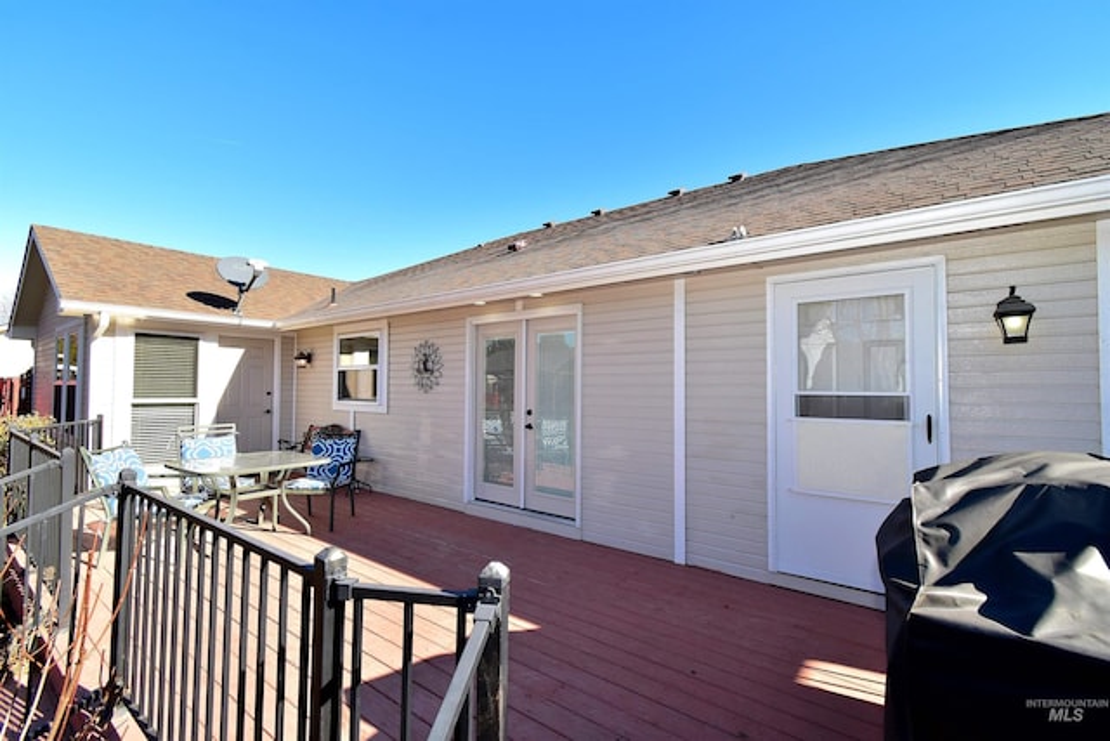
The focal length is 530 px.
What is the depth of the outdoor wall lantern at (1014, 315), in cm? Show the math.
Edge pixels: (1013, 285), (1013, 344)
Physical size ≈ 33.7 cm
Size in pixels = 344 − 285 = 59 px
Distance from the camera = focal length × physical size / size in pixels = 530 × 33.7 / 59 = 302.7 cm
